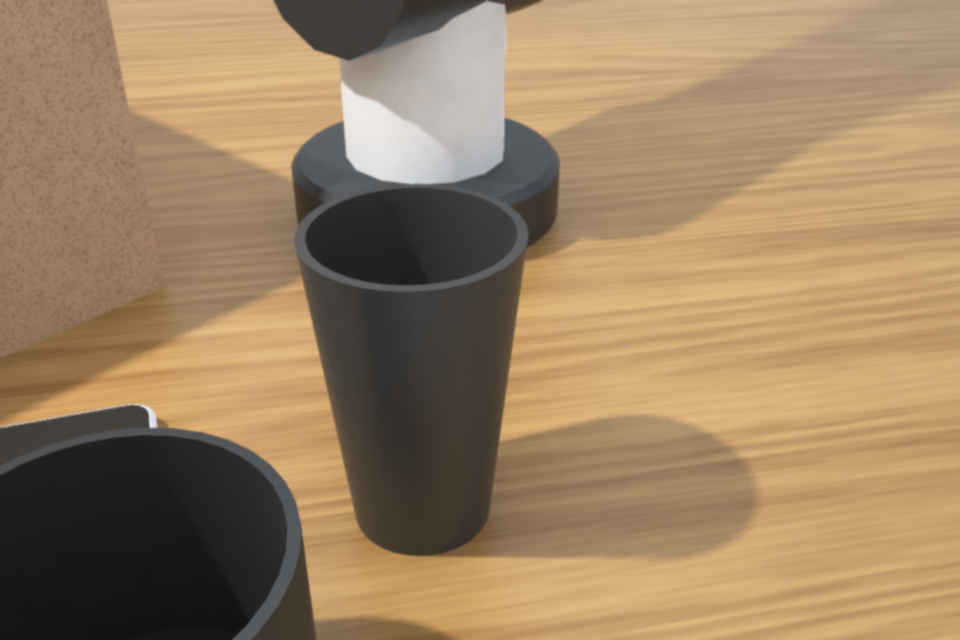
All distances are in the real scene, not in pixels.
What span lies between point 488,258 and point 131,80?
0.50 metres

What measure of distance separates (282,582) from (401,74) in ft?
0.94

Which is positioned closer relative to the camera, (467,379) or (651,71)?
(467,379)

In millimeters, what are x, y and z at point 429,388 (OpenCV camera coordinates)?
(-14, 19, 260)

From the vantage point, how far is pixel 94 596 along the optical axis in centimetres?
25.8

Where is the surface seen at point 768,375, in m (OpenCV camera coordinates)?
(0.117, 0.023, 0.387)

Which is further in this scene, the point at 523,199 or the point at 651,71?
the point at 651,71

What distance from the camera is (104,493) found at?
243 mm

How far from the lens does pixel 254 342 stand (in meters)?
0.41

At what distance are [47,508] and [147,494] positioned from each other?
24mm

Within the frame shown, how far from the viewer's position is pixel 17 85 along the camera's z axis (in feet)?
1.18

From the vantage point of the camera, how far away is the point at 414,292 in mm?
240

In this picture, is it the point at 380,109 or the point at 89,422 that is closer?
the point at 89,422

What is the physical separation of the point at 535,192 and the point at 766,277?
0.12 m

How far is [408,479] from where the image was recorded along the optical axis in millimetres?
282

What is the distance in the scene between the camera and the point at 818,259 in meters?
0.47

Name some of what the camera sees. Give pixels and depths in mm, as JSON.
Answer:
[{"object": "cup", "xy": [415, 351], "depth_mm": 252}]

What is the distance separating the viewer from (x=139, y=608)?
267 millimetres
